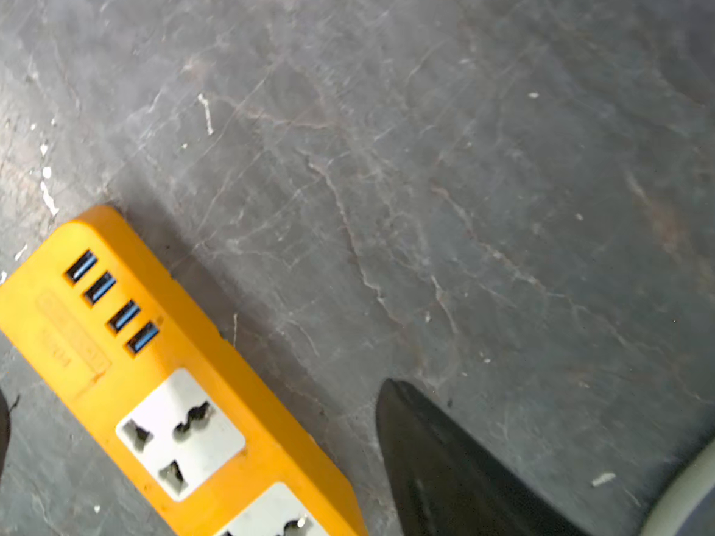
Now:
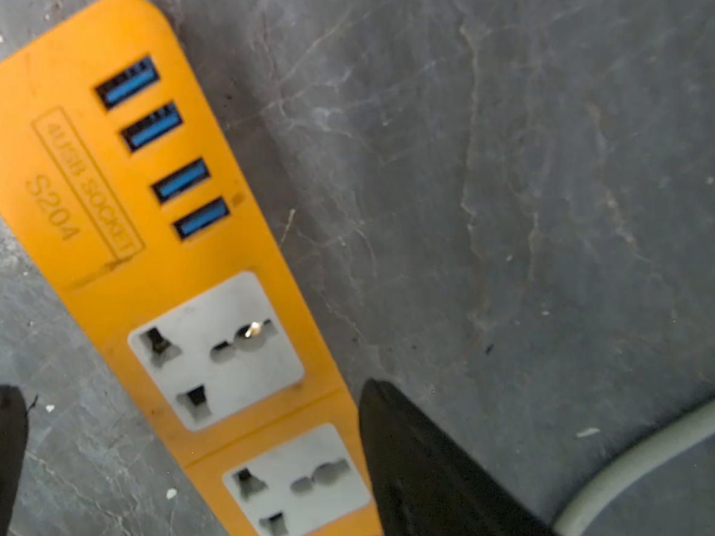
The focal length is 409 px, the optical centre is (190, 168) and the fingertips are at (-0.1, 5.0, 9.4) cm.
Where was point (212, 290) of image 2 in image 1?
[161, 385]
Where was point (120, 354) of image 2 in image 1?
[114, 443]
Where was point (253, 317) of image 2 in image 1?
[194, 401]
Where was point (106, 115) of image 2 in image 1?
[73, 287]
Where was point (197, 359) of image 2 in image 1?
[165, 440]
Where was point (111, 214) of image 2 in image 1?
[88, 346]
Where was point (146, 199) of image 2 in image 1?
[105, 332]
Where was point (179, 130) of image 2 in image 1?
[115, 286]
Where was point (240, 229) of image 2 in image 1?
[167, 340]
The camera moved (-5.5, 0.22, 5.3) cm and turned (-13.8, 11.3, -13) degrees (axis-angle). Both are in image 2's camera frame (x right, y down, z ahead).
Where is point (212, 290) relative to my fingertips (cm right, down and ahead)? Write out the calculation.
Same point in image 1: (161, 385)
Lens distortion: small
Without the rotation = (161, 385) rotated by (13.8, -11.3, 13) degrees = (49, 258)
Shift in x = 49 − 212 = -163 px
Pixels from centre = 49 − 190 = -141 px
Depth = (focal length × move right − pixels from centre × move ahead) / shift = (409 × (-5.5) − (-141) × 5.3) / (-163) = (-2249.5 − (-747.3)) / (-163) = -1502.2 / (-163) = 9.2 cm
Right of the camera = (x − centre x) × depth / focal length = (212 − 190) × 9.2 / 409 = 0.5 cm
Down from the camera = (y − centre y) × depth / focal length = (290 − 168) × 9.2 / 409 = 2.7 cm
From the fingertips = (right, down, depth) − fingertips = (0.5, 2.7, 9.2) − (-0.1, 5.0, 9.4) = (0.6, -2.3, -0.2) cm
Between the fingers? no
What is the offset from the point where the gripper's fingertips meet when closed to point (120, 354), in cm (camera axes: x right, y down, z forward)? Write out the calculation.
Same point in image 1: (114, 443)
Lens distortion: small
Without the rotation = (114, 443) rotated by (13.8, -11.3, 13) degrees = (-7, 301)
Shift in x = -7 − 120 = -127 px
Pixels from centre = -7 − 190 = -197 px
Depth = (focal length × move right − pixels from centre × move ahead) / shift = (409 × (-5.5) − (-197) × 5.3) / (-127) = (-2249.5 − (-1044.1)) / (-127) = -1205.4 / (-127) = 9.5 cm
Right of the camera ≈ -1.6 cm
Down from the camera ≈ 4.1 cm
From the fingertips = (right, down, depth) − fingertips = (-1.6, 4.1, 9.5) − (-0.1, 5.0, 9.4) = (-1.5, -0.9, 0.1) cm
Between the fingers? maybe
